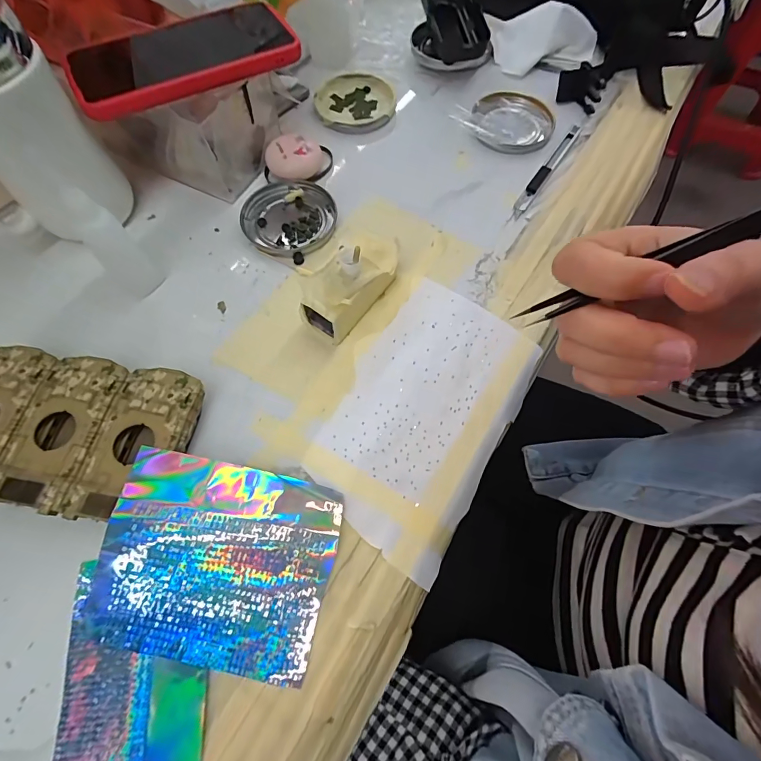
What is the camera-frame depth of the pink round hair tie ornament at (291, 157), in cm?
35.8
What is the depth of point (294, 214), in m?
0.339
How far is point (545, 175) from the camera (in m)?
0.365
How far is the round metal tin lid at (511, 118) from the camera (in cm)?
39.0
